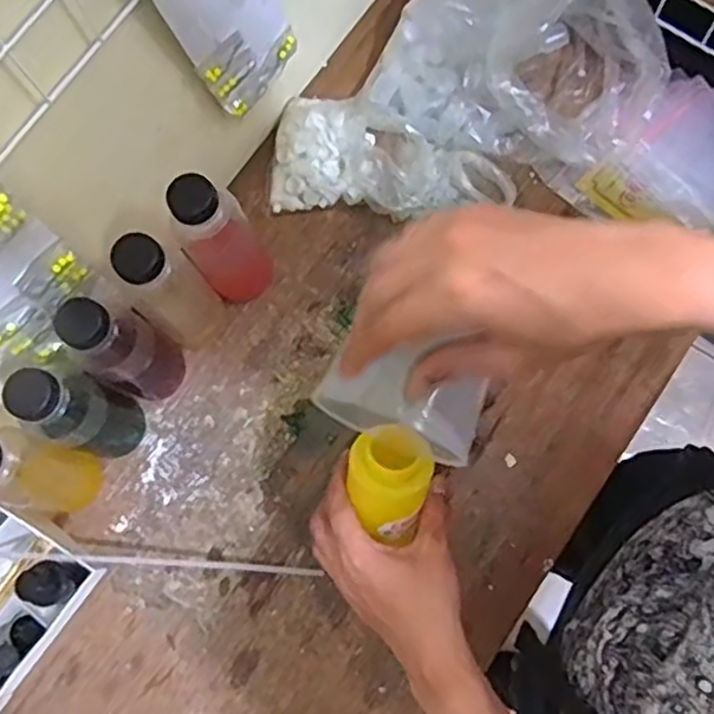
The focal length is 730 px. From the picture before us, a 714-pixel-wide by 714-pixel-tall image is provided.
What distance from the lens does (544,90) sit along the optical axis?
81.2 centimetres

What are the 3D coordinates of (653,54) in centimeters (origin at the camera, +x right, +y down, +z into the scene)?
(29.4, -30.0, 72.0)

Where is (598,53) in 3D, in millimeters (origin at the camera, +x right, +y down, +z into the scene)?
(260, -326, 780)

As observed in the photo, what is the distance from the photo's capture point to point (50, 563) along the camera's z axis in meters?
0.660

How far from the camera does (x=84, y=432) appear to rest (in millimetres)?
634

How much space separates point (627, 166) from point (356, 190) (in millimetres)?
287

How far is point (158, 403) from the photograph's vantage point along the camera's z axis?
2.454 ft

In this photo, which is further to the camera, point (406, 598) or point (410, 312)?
point (406, 598)

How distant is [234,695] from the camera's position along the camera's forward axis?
67.8cm

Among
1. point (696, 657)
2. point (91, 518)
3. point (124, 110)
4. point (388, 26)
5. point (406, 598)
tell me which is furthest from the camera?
point (388, 26)

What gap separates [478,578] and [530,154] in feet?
1.418

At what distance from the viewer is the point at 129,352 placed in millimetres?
624

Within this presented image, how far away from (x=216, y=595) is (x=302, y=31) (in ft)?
1.823

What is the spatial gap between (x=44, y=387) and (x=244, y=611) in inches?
11.39

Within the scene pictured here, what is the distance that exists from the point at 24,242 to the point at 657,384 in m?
0.595

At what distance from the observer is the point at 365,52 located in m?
0.832

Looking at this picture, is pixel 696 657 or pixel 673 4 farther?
pixel 673 4

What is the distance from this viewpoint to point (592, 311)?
13.08 inches

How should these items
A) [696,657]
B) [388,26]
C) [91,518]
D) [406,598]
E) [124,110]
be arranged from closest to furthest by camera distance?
[696,657] → [406,598] → [124,110] → [91,518] → [388,26]

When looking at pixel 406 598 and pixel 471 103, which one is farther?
pixel 471 103

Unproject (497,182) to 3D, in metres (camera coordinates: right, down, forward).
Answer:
(0.149, -0.185, 0.771)

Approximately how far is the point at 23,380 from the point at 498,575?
0.453 metres

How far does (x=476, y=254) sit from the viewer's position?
329 millimetres
